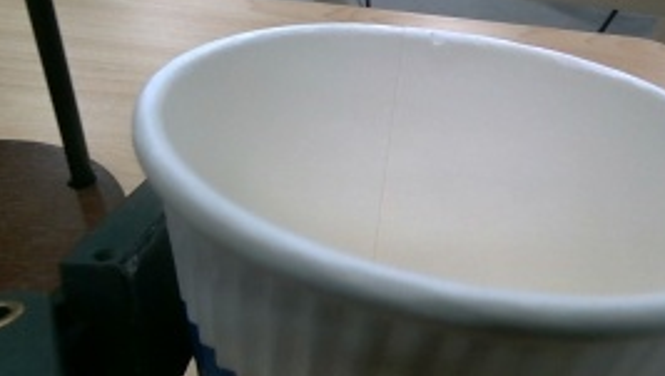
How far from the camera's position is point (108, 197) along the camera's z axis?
17.8cm

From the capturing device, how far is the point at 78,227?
167 mm

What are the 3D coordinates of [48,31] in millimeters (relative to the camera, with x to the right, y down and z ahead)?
(-76, -43, 151)

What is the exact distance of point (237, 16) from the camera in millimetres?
323

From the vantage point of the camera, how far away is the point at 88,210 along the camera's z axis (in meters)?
0.174

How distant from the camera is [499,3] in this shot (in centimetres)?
217.6

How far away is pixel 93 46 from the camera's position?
285mm

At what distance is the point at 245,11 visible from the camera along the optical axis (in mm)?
330

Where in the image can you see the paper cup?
(454, 270)

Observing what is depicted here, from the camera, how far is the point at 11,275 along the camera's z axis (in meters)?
0.153
